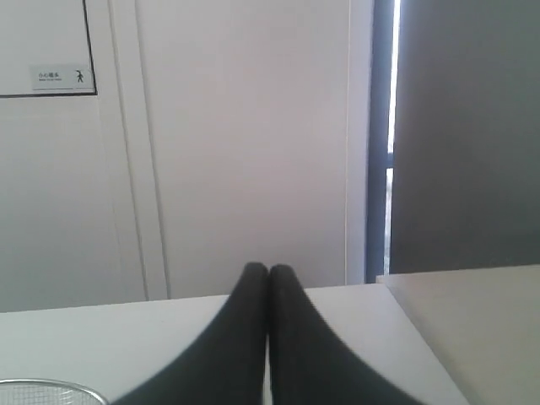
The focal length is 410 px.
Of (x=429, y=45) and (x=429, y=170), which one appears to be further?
(x=429, y=170)

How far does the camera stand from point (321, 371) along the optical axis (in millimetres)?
65

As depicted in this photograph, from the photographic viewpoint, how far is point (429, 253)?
1.031m

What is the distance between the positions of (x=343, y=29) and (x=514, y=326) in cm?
66.1

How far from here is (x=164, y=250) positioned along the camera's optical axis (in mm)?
1043

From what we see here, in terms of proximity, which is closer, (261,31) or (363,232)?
(261,31)

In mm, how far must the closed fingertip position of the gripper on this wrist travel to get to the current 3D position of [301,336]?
43

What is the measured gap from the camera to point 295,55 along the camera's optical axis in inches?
36.65

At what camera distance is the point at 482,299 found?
2.437 feet

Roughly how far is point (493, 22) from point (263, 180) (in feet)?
1.990

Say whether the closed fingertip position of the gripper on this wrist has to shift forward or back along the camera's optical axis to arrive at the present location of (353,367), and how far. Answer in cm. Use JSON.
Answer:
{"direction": "back", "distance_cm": 5.3}

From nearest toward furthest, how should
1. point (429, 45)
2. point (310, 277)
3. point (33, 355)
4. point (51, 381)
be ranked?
1. point (51, 381)
2. point (33, 355)
3. point (429, 45)
4. point (310, 277)

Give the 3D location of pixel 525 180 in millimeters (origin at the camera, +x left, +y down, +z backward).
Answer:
(-605, -8, -991)

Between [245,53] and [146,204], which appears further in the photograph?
[146,204]

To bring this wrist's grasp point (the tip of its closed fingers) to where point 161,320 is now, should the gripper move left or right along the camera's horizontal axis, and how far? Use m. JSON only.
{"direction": "left", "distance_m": 0.193}

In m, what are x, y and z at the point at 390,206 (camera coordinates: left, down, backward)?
(-0.294, 0.053, -1.010)

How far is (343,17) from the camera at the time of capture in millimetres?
914

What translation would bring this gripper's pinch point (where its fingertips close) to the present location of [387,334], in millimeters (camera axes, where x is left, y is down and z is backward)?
(-184, 200, -533)

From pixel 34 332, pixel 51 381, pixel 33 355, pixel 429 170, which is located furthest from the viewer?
pixel 429 170

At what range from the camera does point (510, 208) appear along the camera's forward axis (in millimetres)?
1009

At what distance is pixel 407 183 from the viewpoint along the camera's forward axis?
0.987 m

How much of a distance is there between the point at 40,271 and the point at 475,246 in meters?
1.075

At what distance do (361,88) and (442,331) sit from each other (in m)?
0.543

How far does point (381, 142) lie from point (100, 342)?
705mm

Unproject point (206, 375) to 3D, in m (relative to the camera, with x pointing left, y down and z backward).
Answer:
(0.010, 0.030, -0.065)

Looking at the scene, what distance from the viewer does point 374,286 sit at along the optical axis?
0.792 m

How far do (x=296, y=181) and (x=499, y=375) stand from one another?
1.862 feet
